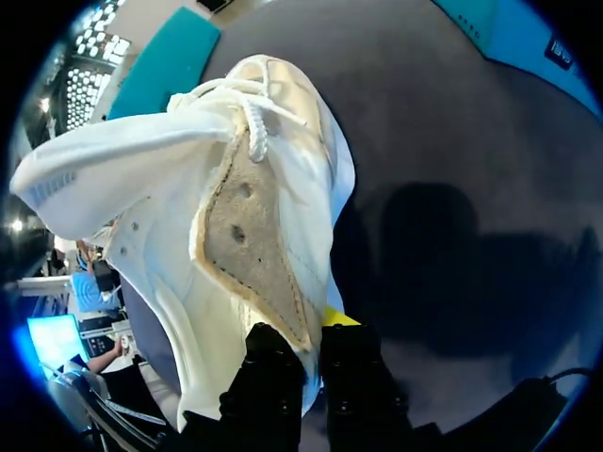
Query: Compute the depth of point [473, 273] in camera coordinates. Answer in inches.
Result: I'd say 4.2 in.
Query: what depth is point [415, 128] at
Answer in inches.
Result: That's 4.7 in.
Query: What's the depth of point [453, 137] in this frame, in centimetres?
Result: Roughly 10.8 cm.
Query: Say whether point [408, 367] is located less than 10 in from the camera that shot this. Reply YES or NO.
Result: YES
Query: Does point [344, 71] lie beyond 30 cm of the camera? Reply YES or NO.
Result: NO
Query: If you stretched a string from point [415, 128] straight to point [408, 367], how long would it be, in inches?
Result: They're about 7.4 in apart.
